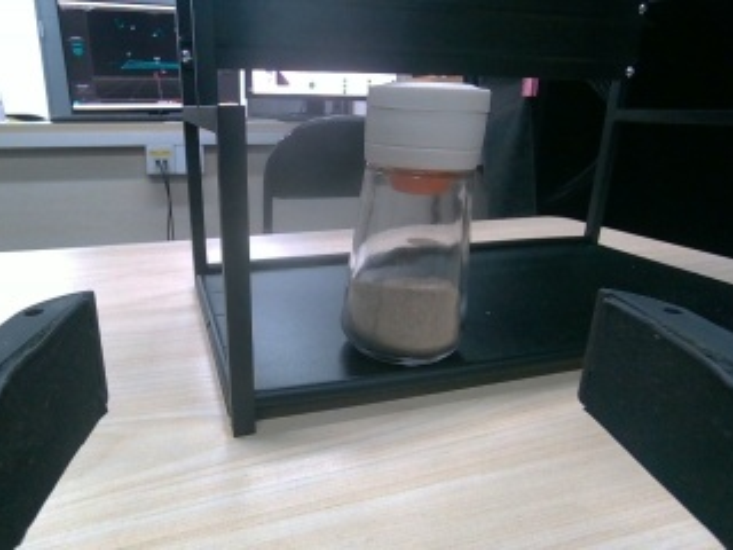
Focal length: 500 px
[request] If this picture were rotated 180 degrees, would the tall jar end up to the right or left of the monitor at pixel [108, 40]? Answer in JSON.
[reply] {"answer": "left"}
[request] To crop the monitor out of this picture while leaving the tall jar in, which edge, right or left, should the crop come from? Answer in JSON.
[reply] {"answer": "left"}
[request] If a depth cutoff kept only the closer of the monitor and the tall jar, would the monitor be cut out? Answer in JSON.
[reply] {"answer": "yes"}
